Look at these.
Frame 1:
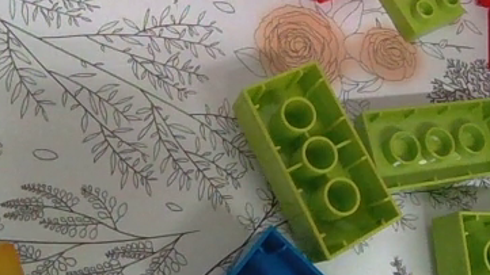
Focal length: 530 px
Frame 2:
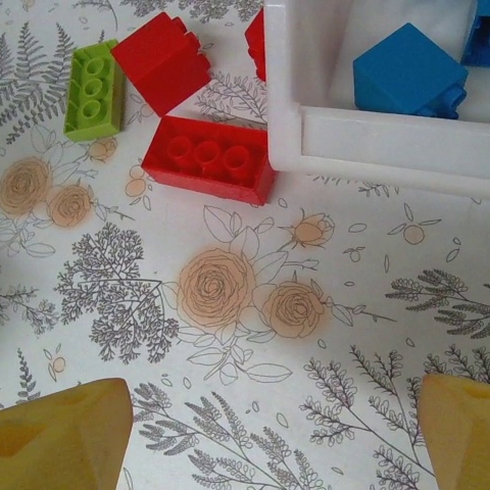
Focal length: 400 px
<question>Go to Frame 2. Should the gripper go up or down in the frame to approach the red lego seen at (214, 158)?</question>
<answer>up</answer>
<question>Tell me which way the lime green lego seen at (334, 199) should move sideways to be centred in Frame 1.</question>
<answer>left</answer>
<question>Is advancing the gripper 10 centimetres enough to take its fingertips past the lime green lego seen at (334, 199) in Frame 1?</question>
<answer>yes</answer>
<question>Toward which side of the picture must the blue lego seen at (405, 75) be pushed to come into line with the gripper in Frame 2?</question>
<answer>left</answer>
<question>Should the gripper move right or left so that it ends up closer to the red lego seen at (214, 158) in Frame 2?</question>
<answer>left</answer>
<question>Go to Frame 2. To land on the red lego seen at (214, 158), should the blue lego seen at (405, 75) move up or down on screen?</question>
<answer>down</answer>
